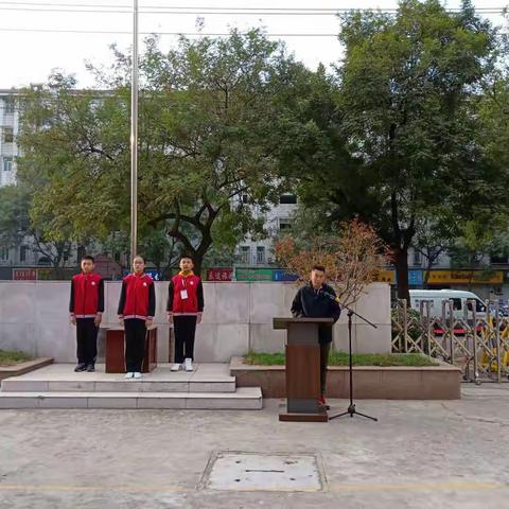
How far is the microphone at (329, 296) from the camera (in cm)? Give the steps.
Opposite edges: (319, 289), (340, 301)
Real size across the line of sight ≈ 30.5 cm
Size in pixels = √((340 − 319)² + (301 − 289)²) = 24 px
Focal length ≈ 600 px
Distance from the camera = focal length × real size / size in pixels = 600 × 30.5 / 24 = 762.5 cm
